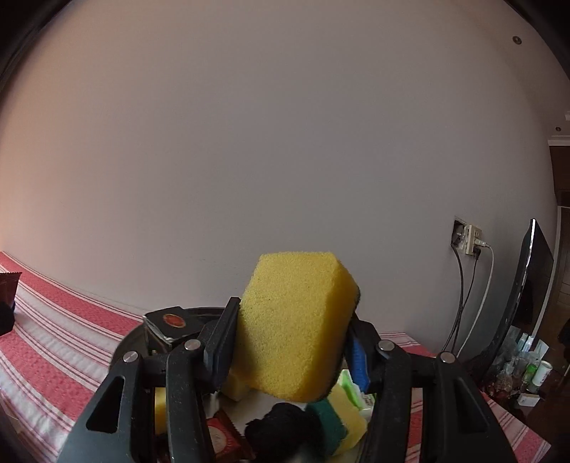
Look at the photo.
Q: Does the gap between the lens and the spot at pixel [313, 340] exceed 15 centimetres?
A: Nope.
Q: Compute the depth of the spot at pixel [189, 260] in camera coordinates. Report lengths in centimeters.
A: Around 33.6 centimetres.
Q: Estimate how far from the lens the spot at pixel [393, 225] is. Report lengths in centimeters.
A: Around 40.3 centimetres.
